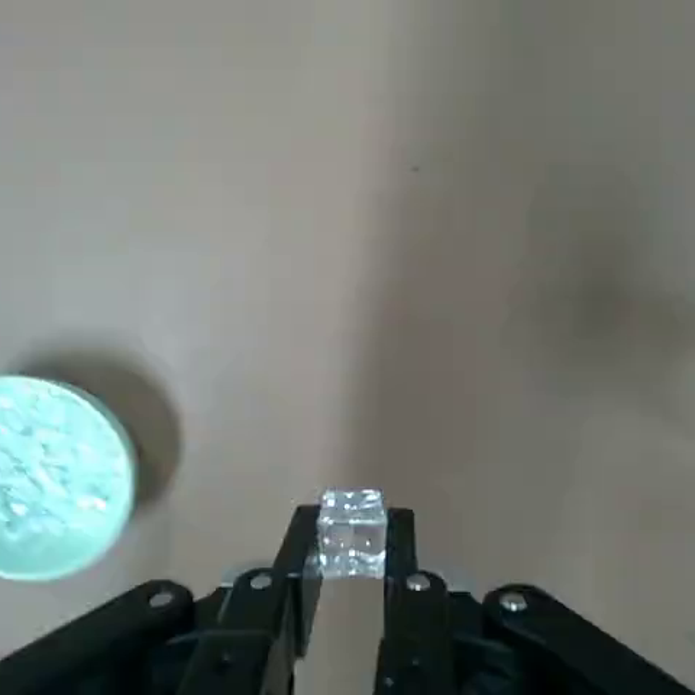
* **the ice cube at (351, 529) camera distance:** 5 in
